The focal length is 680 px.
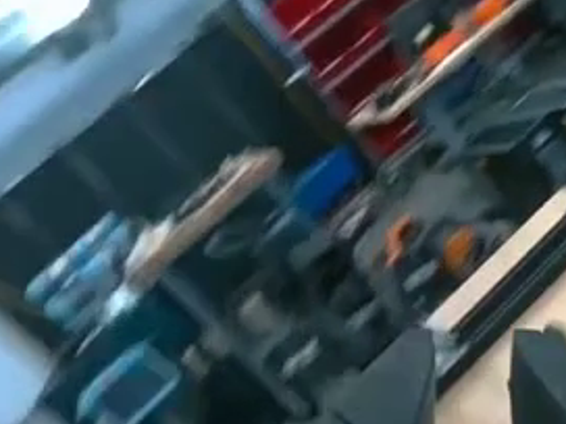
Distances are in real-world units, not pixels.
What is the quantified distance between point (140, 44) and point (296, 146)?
119.6 cm

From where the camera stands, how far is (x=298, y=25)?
4472 mm

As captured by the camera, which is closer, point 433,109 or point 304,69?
point 433,109

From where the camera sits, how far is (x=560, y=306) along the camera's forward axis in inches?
29.47

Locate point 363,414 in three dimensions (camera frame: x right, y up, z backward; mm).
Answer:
(9, -22, -72)

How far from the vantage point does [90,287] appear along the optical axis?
109.94 inches

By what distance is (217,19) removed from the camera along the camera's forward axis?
15.225 ft

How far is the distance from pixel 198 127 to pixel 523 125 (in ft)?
9.016

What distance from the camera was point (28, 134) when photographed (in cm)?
480.1

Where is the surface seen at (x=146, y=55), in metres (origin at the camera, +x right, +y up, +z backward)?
(-0.859, 1.024, -4.705)

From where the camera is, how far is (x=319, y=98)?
4.581m

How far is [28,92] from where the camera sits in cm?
476.3

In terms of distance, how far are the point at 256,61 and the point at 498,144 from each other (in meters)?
2.558

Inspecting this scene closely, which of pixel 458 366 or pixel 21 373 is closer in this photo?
pixel 458 366

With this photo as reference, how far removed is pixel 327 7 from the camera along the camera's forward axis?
443.0 centimetres

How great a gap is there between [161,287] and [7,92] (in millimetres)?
2537

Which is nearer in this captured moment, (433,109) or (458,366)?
(458,366)

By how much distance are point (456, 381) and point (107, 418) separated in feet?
7.055

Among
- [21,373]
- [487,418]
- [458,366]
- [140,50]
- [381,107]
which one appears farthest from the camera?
[21,373]

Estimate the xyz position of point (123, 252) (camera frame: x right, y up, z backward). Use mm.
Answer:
(-684, -185, -3175)

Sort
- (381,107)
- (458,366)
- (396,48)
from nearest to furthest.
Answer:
(458,366), (381,107), (396,48)

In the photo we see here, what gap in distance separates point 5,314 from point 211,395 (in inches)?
98.43

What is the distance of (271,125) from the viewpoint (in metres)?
4.749
